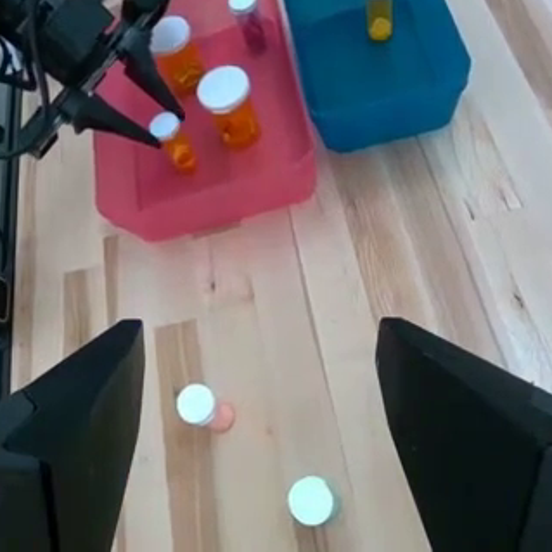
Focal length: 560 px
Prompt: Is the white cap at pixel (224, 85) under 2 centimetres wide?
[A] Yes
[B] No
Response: [B]

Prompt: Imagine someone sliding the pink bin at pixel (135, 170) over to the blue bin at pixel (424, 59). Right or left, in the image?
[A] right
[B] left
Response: [A]

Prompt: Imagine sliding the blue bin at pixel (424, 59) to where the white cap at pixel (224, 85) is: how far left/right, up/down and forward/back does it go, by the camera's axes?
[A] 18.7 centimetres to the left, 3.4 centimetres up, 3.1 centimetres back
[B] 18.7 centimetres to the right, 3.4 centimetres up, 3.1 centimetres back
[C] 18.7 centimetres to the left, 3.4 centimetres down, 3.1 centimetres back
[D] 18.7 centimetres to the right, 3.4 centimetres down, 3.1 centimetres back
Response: [C]

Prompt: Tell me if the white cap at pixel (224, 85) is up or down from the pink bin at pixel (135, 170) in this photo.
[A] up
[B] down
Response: [A]

